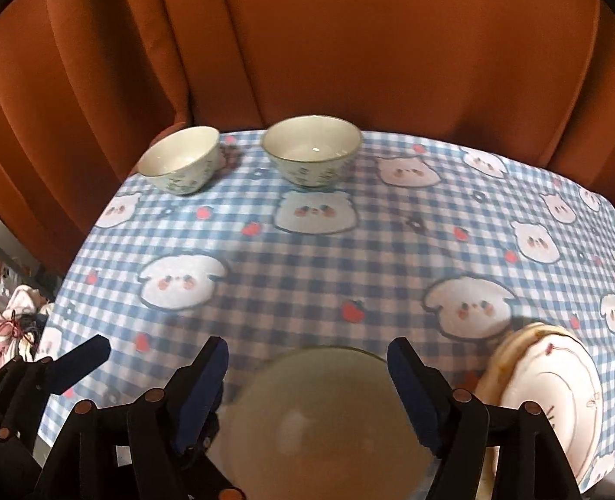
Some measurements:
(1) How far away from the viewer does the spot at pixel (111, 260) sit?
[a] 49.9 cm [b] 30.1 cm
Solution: b
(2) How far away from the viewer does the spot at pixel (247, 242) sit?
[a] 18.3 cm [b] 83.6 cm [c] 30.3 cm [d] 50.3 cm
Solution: c
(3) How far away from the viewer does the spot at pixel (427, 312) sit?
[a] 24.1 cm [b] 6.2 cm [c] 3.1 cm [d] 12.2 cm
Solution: a
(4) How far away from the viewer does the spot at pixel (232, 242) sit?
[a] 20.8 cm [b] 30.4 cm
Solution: b
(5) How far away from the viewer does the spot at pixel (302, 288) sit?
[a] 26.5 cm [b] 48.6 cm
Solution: a
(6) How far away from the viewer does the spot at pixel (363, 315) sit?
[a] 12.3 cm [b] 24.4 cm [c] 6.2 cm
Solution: b
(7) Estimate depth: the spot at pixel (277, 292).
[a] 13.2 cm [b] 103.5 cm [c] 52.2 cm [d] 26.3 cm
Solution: d
